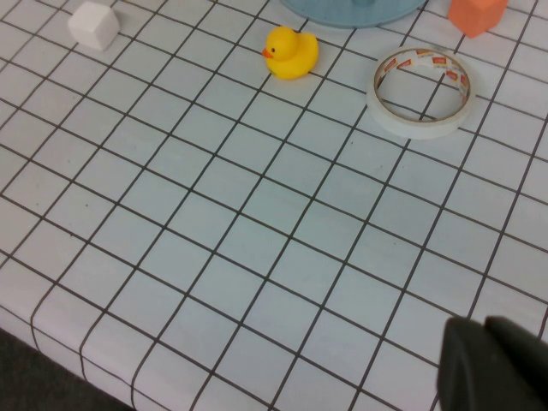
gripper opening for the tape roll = 9.3 cm.
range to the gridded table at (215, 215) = 43.2 cm.
